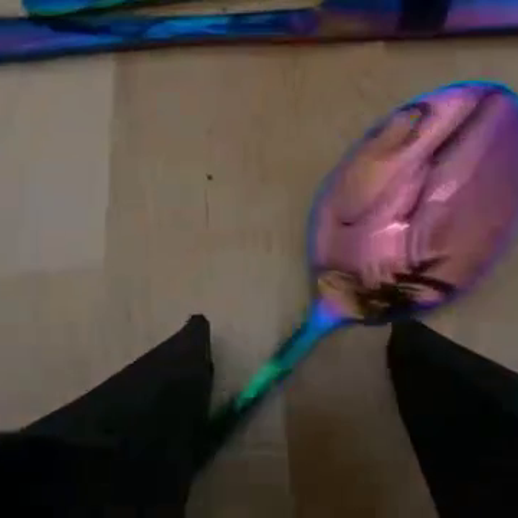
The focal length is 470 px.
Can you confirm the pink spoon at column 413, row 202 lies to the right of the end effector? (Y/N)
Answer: Y
